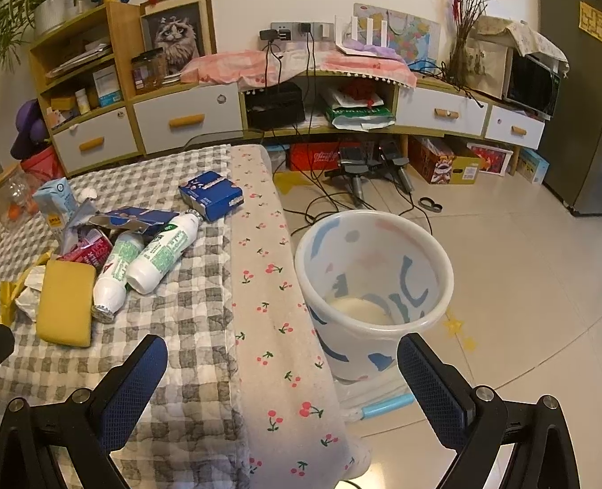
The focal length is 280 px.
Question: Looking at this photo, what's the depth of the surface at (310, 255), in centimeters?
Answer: About 33.6cm

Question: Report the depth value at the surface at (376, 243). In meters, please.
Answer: About 0.391m

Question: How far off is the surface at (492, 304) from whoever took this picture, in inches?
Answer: About 23.8in

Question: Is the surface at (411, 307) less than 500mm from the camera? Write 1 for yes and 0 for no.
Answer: 1

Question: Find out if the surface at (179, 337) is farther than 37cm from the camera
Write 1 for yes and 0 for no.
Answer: 0

